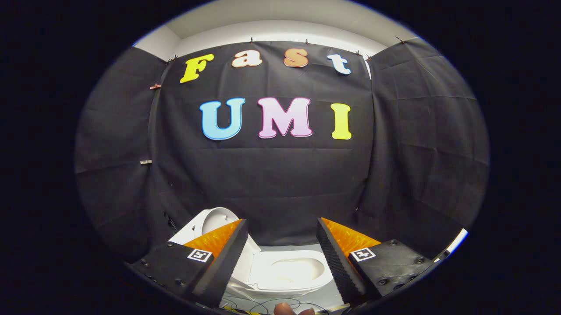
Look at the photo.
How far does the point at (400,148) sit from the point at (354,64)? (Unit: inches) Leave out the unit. 37.7
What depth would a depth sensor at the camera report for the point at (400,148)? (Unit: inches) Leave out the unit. 30.2
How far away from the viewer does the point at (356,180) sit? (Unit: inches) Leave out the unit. 41.3
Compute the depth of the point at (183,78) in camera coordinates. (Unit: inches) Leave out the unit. 29.6
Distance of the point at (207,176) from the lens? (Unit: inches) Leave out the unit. 34.5
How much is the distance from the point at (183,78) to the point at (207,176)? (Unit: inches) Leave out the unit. 37.8
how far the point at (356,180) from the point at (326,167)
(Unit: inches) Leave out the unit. 12.5
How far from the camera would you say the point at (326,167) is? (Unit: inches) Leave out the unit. 38.6
